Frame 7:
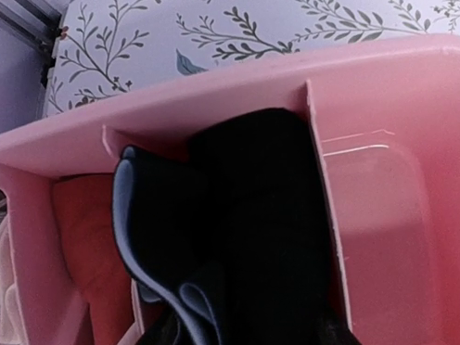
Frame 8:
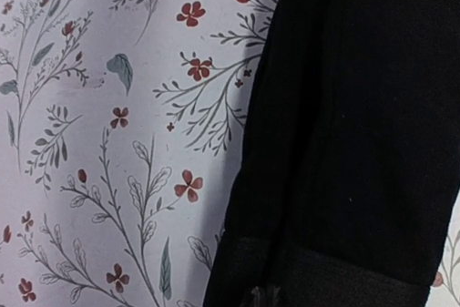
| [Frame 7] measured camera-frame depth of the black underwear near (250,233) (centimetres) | 8.4 |
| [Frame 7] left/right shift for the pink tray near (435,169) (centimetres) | right by 8.7 |
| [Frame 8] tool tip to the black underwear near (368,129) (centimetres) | 6.9 |
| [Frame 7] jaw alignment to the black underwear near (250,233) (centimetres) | right by 0.0; up by 3.2 |
